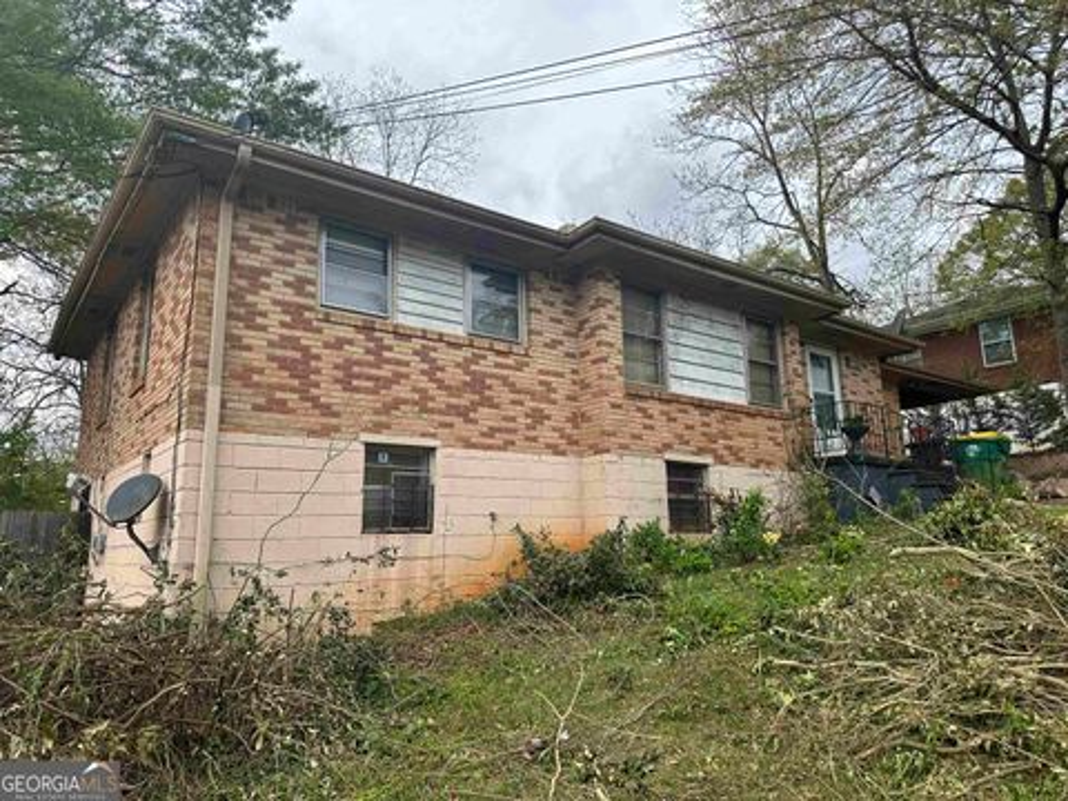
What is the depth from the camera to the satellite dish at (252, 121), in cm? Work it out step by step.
Edges: (232, 122), (266, 122)
True size parallel to the image plane: about 38.1 cm
Size in the image = 266 - 232 = 34 px
Focal length: about 720 px
Depth = focal length * true size / size in the image = 720 * 38.1 / 34 = 806.8 cm
